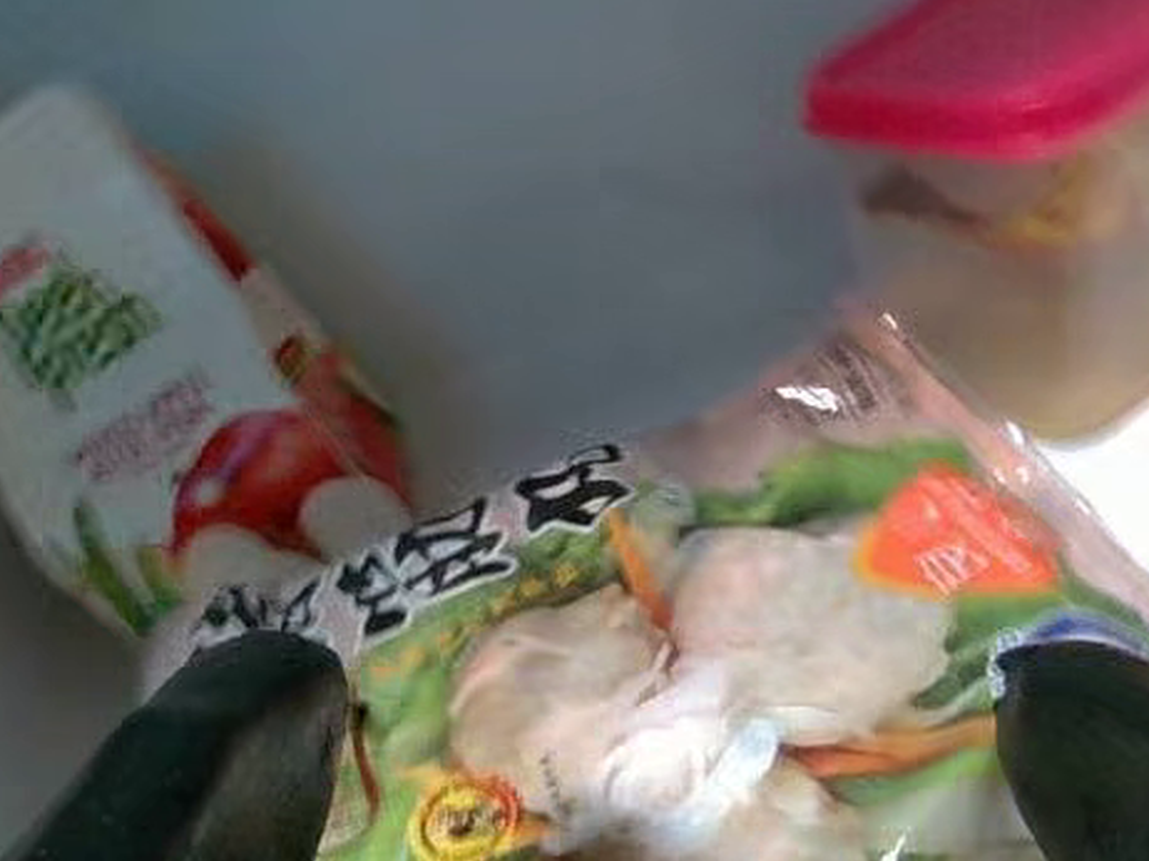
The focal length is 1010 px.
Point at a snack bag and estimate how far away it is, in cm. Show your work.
Pixel: (177, 439)
Opposite edges: (1, 494), (260, 269)
Apparent size = √((260 − 1)² + (494 − 269)²) = 343 px
Real size ≈ 7.8 cm
Distance from the camera = focal length × real size ÷ apparent size = 1010 × 7.8 ÷ 343 = 23.0 cm
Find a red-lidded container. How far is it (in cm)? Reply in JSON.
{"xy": [1100, 175], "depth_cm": 17.9}
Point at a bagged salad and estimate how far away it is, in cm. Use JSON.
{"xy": [675, 792], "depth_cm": 13.6}
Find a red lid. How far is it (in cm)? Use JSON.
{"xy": [1001, 75], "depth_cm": 16.9}
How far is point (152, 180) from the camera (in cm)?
22.2
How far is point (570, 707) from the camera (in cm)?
15.7
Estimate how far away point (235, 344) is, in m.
0.228
